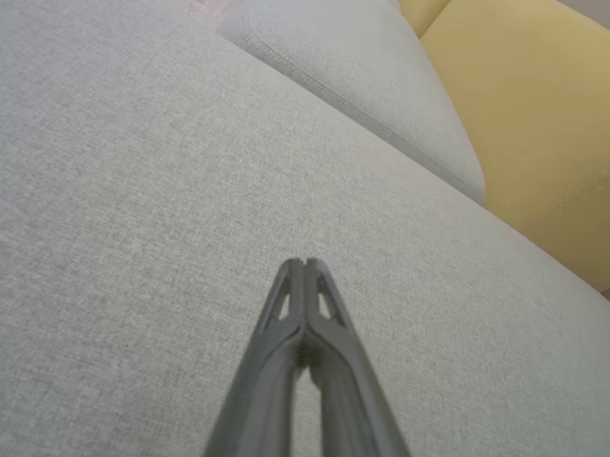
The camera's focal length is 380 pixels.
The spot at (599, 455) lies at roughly 29 cm from the camera.
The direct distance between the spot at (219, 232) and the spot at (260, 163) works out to 8 cm.
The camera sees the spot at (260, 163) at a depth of 27 cm.
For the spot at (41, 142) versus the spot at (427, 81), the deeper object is the spot at (427, 81).
